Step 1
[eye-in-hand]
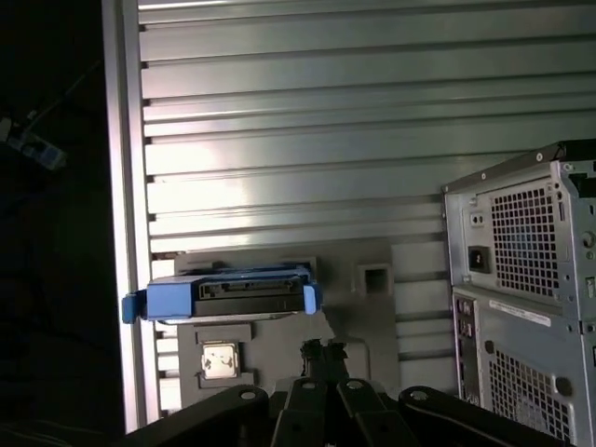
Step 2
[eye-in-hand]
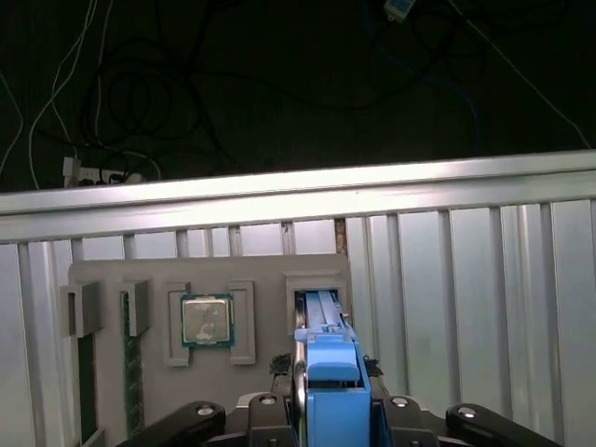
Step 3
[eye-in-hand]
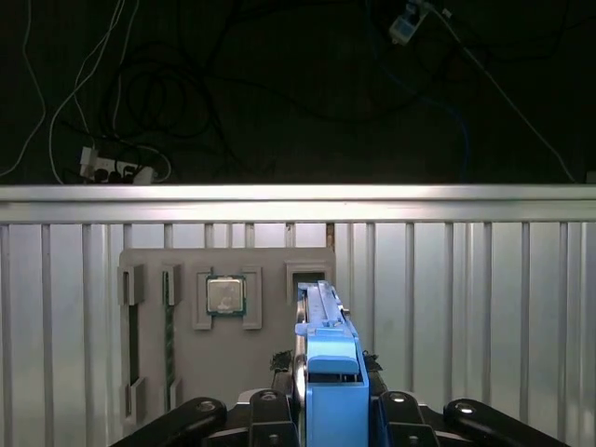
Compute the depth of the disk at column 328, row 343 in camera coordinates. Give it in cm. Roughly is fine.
Around 13 centimeters
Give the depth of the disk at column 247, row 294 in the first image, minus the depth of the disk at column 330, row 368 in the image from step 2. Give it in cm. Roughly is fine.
9 centimeters
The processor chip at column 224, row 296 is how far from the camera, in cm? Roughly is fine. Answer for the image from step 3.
Around 34 centimeters
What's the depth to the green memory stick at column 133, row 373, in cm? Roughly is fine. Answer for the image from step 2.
Around 26 centimeters
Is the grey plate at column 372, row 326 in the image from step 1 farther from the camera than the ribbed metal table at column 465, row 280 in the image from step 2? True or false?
True
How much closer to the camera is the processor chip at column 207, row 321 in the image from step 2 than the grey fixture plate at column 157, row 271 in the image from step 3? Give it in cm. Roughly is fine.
9 centimeters
